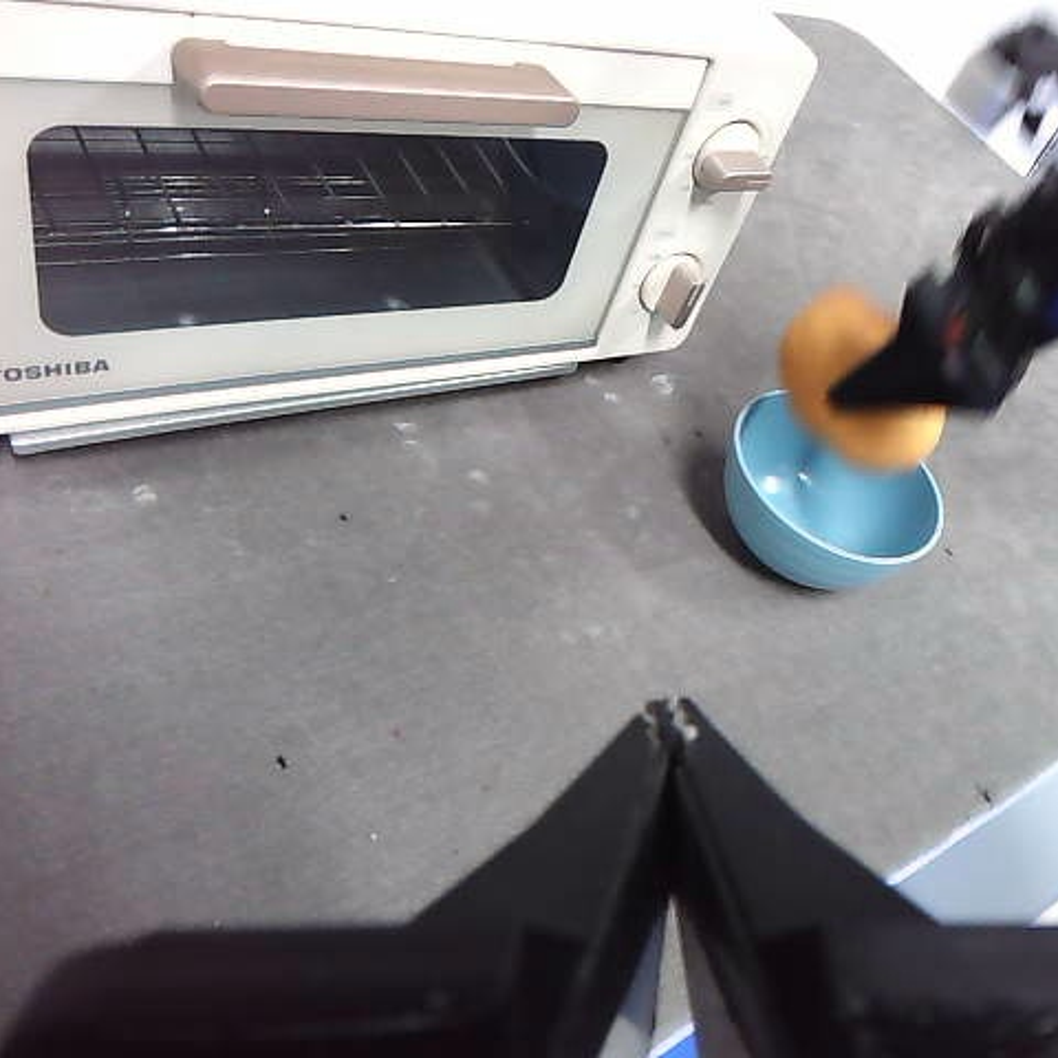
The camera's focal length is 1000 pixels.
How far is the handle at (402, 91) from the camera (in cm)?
33.2
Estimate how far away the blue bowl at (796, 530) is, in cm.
50.9
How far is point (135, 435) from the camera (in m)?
0.42
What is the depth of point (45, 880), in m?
0.32
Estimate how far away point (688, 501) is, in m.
0.54
